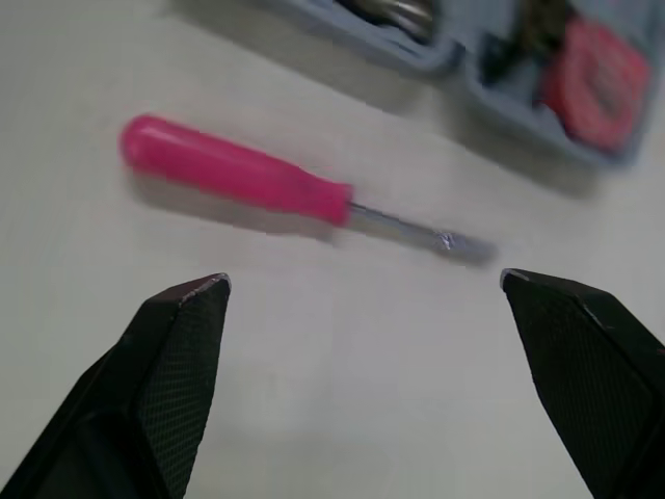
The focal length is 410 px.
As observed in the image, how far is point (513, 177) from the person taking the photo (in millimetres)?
210

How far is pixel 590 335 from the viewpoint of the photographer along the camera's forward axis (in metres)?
0.068

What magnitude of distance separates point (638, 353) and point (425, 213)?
0.137 metres

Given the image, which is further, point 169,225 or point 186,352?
point 169,225

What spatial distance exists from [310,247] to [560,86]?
0.142m

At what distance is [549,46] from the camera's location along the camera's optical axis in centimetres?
19.2

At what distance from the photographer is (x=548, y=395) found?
0.082 metres

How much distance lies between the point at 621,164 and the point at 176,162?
0.753 ft

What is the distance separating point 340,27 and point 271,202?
0.236 ft

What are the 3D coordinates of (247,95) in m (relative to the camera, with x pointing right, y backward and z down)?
(-0.034, -0.162, -0.063)

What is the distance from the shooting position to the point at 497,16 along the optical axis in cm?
18.2

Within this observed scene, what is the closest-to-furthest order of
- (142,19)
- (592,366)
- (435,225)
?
(592,366) → (142,19) → (435,225)

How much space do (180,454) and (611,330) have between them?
0.075m

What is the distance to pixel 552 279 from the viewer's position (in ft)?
0.287

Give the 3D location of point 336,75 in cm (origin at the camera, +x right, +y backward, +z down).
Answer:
(0.1, -16.8, -7.4)

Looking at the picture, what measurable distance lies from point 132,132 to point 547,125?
0.183 meters

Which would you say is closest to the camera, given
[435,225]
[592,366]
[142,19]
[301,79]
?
[592,366]

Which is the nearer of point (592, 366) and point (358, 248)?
point (592, 366)

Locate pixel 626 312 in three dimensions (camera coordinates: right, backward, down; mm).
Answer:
(52, -70, 11)

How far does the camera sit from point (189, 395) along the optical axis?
73mm

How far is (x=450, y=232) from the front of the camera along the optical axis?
199 millimetres

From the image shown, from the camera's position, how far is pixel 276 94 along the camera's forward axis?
16.5 cm

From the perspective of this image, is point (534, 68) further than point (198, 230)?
Yes
